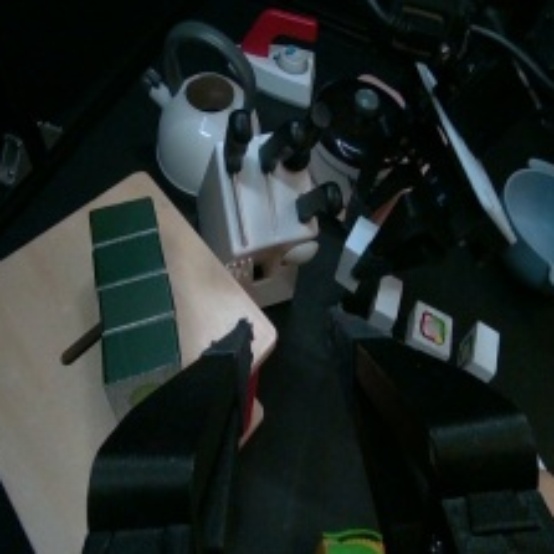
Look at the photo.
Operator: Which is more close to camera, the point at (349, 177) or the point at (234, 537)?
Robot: point at (234, 537)
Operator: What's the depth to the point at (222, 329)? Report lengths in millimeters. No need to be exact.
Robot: 272
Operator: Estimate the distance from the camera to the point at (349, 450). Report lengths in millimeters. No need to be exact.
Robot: 348
